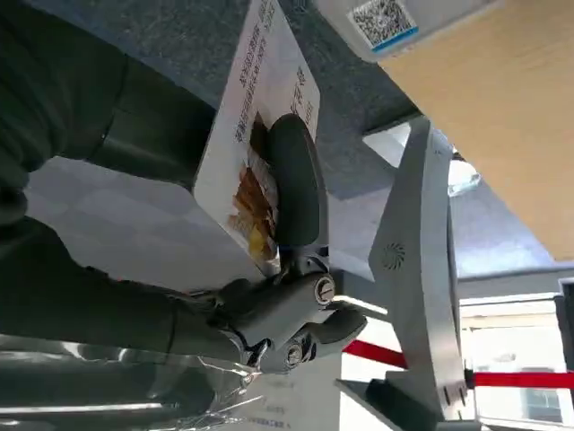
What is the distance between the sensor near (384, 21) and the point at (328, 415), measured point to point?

3103mm.

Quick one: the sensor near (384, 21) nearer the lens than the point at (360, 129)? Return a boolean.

True

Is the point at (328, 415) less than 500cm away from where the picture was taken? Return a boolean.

True

